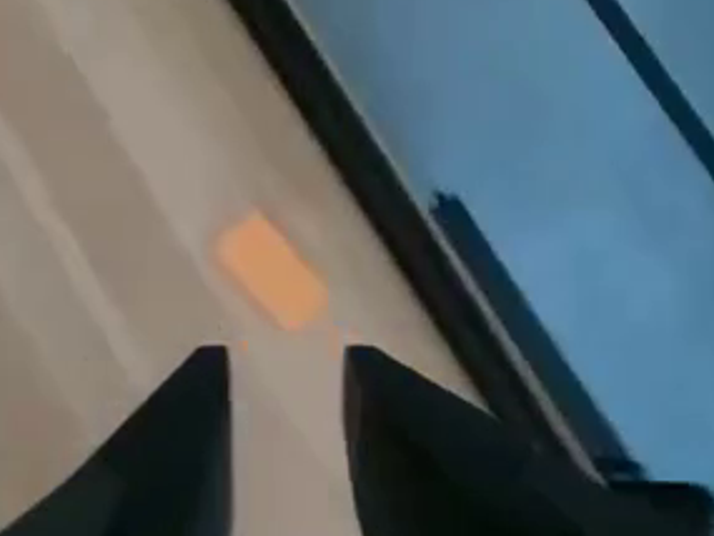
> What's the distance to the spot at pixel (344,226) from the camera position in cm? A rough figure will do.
Around 47 centimetres.
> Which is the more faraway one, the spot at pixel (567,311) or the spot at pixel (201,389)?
The spot at pixel (567,311).
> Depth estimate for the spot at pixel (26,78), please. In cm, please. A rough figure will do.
Around 41 centimetres.
